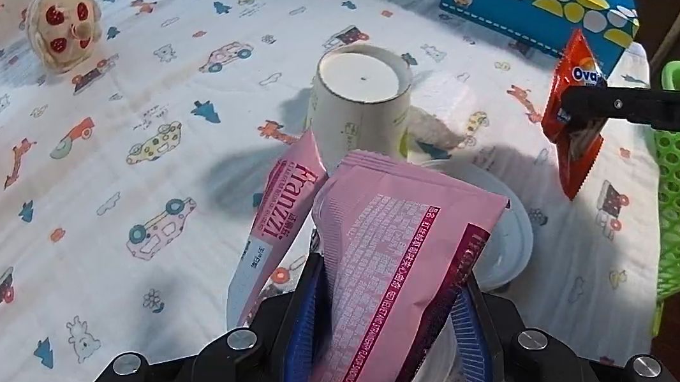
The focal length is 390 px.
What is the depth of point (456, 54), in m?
0.383
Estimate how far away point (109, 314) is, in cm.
17.5
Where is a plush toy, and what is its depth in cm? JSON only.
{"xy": [64, 30], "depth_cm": 25.0}
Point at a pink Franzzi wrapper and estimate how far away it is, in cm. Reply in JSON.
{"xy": [298, 175], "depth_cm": 12.5}
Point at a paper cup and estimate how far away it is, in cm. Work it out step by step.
Pixel: (358, 108)
Edge pixels: (308, 104), (408, 113)
Size in pixels = √((408 − 308)² + (113 − 104)²) = 100 px
True size ≈ 5.5 cm
Depth = focal length × true size / size in pixels = 390 × 5.5 / 100 = 21.4 cm
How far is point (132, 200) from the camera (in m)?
0.224
